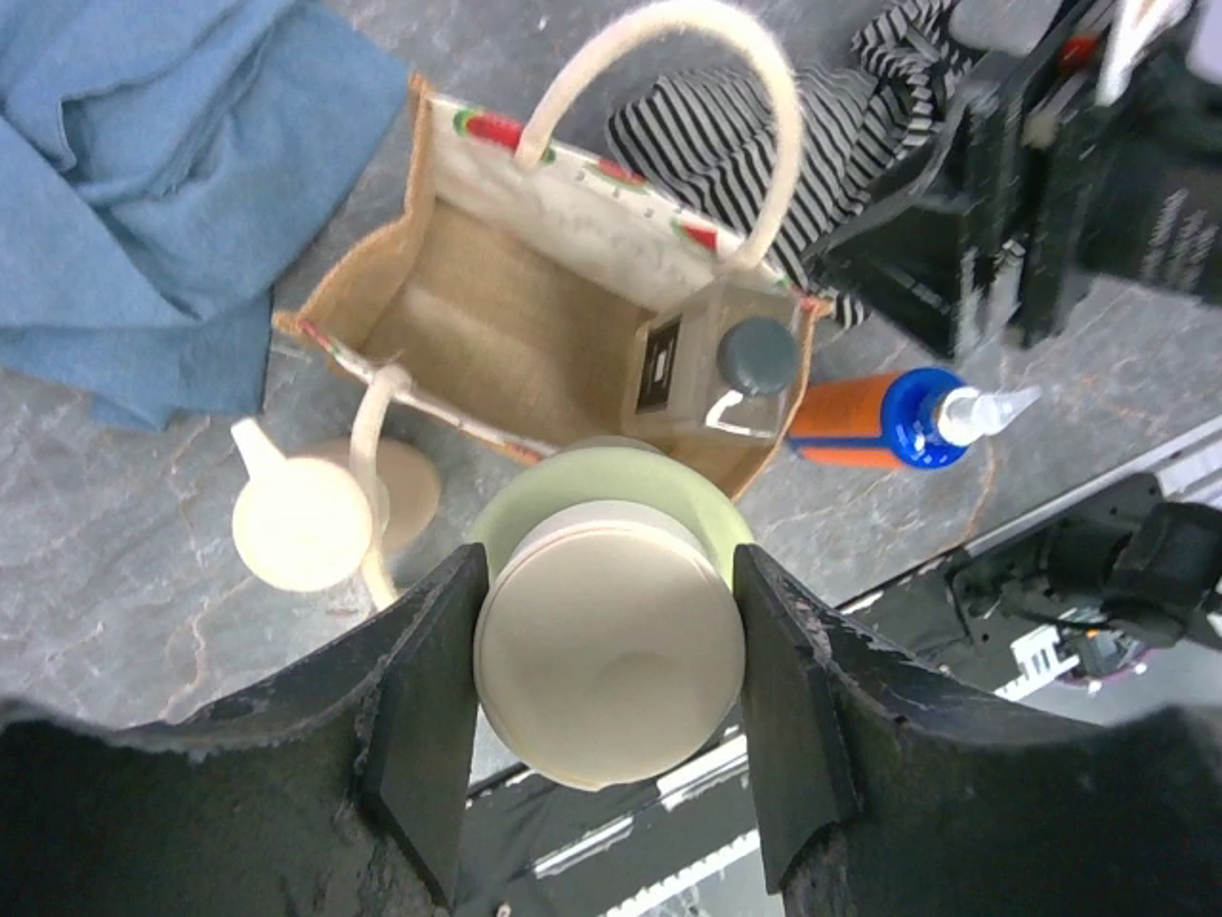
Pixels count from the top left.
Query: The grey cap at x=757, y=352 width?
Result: 36 mm
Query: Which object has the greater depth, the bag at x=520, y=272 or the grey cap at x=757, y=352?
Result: the bag
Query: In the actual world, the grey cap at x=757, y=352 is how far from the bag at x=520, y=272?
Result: 210 mm
